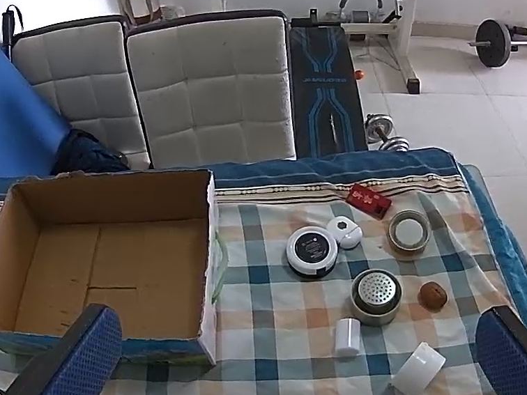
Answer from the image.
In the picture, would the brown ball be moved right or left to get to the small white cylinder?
Left

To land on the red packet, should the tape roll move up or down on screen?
Up

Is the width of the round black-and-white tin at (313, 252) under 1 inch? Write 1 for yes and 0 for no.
0

